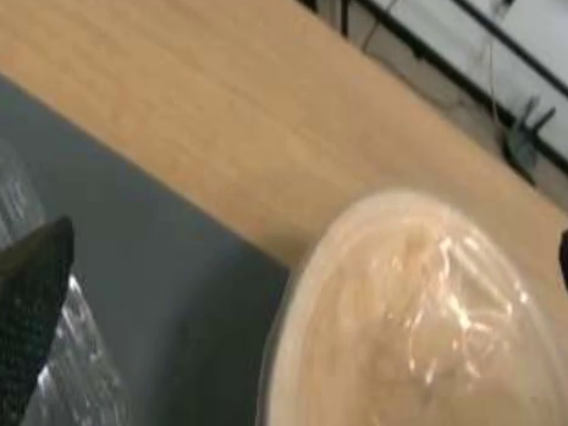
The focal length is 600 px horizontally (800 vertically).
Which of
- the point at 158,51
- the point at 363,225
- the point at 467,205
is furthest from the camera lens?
the point at 467,205

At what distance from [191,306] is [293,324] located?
78 mm

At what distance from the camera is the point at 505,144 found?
2.622m

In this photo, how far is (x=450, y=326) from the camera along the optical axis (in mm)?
294

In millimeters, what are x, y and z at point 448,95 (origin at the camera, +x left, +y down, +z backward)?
(-703, -378, -2576)

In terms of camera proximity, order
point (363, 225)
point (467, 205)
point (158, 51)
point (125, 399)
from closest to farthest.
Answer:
point (125, 399) < point (363, 225) < point (158, 51) < point (467, 205)

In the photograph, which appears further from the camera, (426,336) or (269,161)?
(269,161)

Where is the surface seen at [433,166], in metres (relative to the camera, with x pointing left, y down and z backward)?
(-0.120, -0.028, -0.487)

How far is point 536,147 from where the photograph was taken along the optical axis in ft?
9.082

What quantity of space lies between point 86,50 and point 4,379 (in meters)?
0.261

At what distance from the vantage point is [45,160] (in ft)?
0.877

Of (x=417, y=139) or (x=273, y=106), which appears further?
(x=417, y=139)

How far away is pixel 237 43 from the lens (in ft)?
1.381

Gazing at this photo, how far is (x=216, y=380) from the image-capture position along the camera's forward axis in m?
0.259

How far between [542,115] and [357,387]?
107.21 inches

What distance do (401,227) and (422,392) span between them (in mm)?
59

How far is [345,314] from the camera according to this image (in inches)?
9.92

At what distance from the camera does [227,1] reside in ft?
1.457

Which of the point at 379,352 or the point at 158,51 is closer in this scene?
the point at 379,352

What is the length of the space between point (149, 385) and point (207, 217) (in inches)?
3.48

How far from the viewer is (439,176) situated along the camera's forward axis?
0.483 m

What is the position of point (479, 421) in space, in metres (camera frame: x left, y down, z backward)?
(-0.091, 0.074, -0.282)

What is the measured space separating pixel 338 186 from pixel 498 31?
7.876ft
